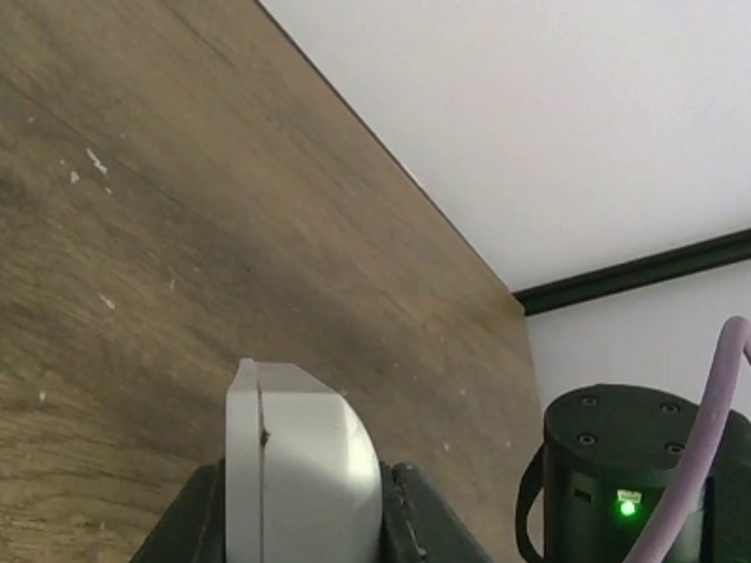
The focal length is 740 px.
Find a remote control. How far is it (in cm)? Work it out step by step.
Position in the image: (300, 422)
Edge pixels: (226, 521), (381, 521)
Span in the image = 381 - 226 = 155 px
Real span: about 1.6 cm
Distance from the camera = focal length * real span / span in the image = 740 * 1.6 / 155 = 7.6 cm
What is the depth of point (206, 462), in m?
0.36
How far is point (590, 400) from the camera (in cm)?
27.9
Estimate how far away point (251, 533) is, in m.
0.07
